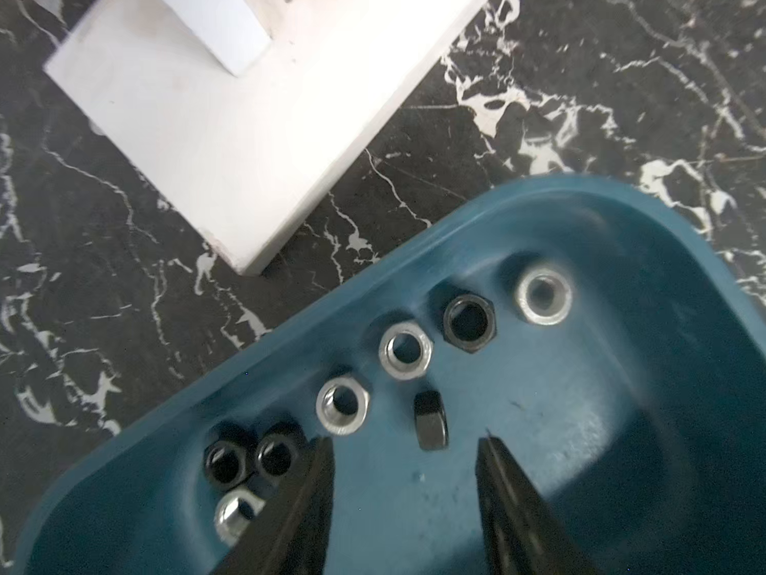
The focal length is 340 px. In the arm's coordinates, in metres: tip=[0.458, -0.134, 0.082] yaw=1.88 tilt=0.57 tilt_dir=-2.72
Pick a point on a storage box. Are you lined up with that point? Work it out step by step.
Storage box: at (694, 242)
Going straight down, the gripper lands at: (417, 397)
Error right in the image ≈ 0.082 m
Error up in the image ≈ 0.055 m
Image right, in the arm's axes = (cos(yaw), sin(yaw)) = (cos(1.88), sin(1.88)) = (-0.304, 0.953)
Image up, in the arm's axes = (-sin(yaw), cos(yaw)) = (-0.953, -0.304)
Move = error right · image right + error up · image up = 0.082 · (-0.304, 0.953) + 0.055 · (-0.953, -0.304) = (-0.077, 0.061) m
Target = tip + move = (0.458, -0.134) + (-0.077, 0.061) = (0.381, -0.073) m
Length of the move = √((-0.077)² + 0.061²) = 0.098 m
Lined up (within 0.02 m)? 0.098 ≥ 0.02, so no
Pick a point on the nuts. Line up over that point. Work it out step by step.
Nuts: at (405, 349)
Going straight down, the gripper lands at: (417, 397)
Error right in the image ≈ -0.006 m
Error up in the image ≈ 0.018 m
Image right, in the arm's axes = (cos(yaw), sin(yaw)) = (cos(1.88), sin(1.88)) = (-0.304, 0.953)
Image up, in the arm's axes = (-sin(yaw), cos(yaw)) = (-0.953, -0.304)
Move = error right · image right + error up · image up = -0.006 · (-0.304, 0.953) + 0.018 · (-0.953, -0.304) = (-0.015, -0.011) m
Target = tip + move = (0.458, -0.134) + (-0.015, -0.011) = (0.443, -0.145) m
Length of the move = √((-0.015)² + (-0.011)²) = 0.019 m
Already lined up (within 0.02 m)? 0.019 < 0.02, so yes
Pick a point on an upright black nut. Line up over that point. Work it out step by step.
Upright black nut: at (430, 421)
Going straight down, the gripper lands at: (417, 397)
Error right in the image ≈ 0.006 m
Error up in the image ≈ -0.007 m
Image right, in the arm's axes = (cos(yaw), sin(yaw)) = (cos(1.88), sin(1.88)) = (-0.304, 0.953)
Image up, in the arm's axes = (-sin(yaw), cos(yaw)) = (-0.953, -0.304)
Move = error right · image right + error up · image up = 0.006 · (-0.304, 0.953) + (-0.007) · (-0.953, -0.304) = (0.005, 0.008) m
Target = tip + move = (0.458, -0.134) + (0.005, 0.008) = (0.463, -0.126) m
Length of the move = √(0.005² + 0.008²) = 0.009 m
Already lined up (within 0.02 m)? 0.009 < 0.02, so yes
